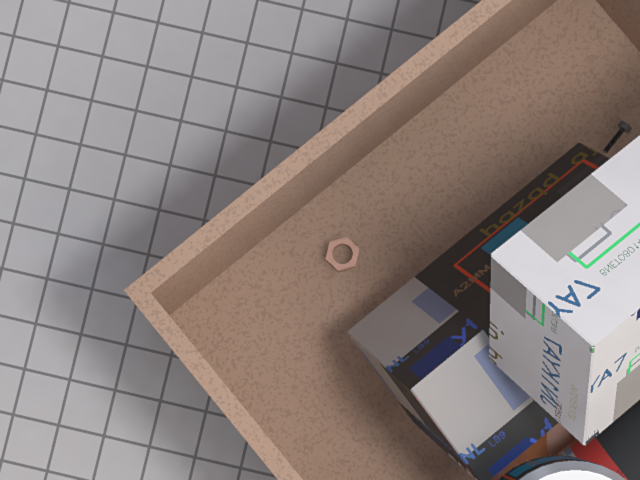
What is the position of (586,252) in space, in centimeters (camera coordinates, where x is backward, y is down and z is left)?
(-104.4, 0.5, -11.7)

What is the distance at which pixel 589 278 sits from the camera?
1037 mm

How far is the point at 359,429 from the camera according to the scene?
1.238 metres

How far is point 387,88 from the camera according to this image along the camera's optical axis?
1.141 meters

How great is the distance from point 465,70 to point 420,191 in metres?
0.068

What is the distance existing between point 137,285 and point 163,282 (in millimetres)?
12

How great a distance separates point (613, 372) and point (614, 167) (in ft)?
0.303

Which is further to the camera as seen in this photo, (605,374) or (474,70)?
(474,70)

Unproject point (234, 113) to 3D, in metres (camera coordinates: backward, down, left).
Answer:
(-1.262, -0.067, 0.045)

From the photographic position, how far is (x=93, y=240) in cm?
125.5

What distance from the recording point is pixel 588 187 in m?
1.063

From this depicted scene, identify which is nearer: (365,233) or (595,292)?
(595,292)

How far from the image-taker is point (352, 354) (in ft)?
4.077

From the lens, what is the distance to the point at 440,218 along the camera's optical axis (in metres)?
1.251

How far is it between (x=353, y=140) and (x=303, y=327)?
121mm

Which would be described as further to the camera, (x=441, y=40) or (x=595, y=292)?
(x=441, y=40)

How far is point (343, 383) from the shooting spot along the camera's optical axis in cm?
124.1
